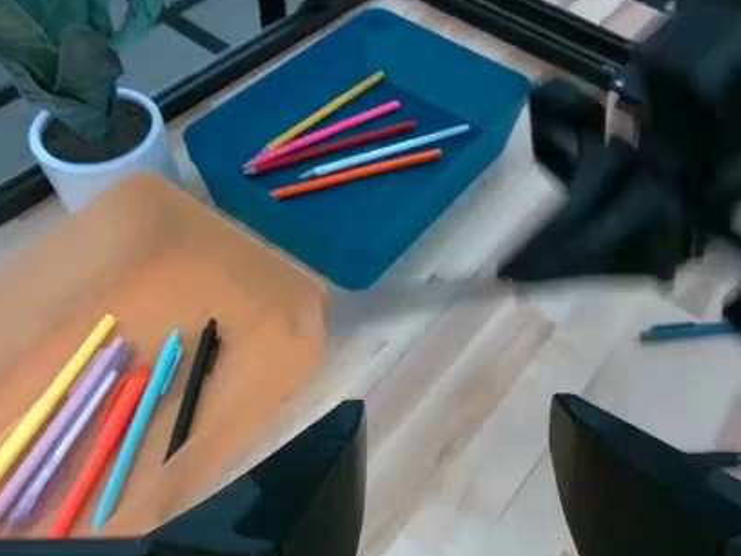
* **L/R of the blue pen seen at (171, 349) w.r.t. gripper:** Left
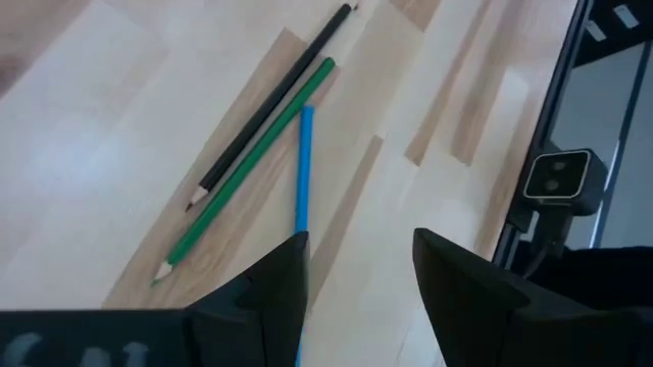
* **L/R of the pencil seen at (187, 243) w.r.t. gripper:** Left
